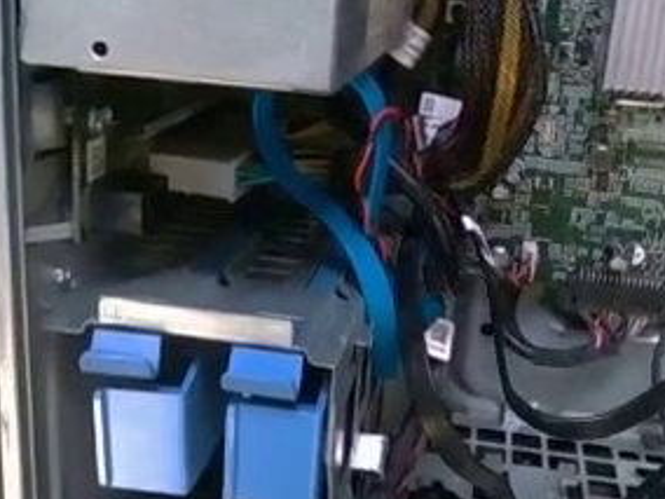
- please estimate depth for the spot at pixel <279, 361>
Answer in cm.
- 20.0 centimeters
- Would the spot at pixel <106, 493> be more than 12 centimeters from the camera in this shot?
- Yes
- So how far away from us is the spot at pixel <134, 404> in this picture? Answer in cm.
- 21.0 centimeters
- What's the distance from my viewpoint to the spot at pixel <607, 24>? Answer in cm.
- 29.3 centimeters
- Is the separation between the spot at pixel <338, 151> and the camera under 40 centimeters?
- Yes
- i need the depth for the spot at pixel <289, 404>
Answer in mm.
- 206 millimeters
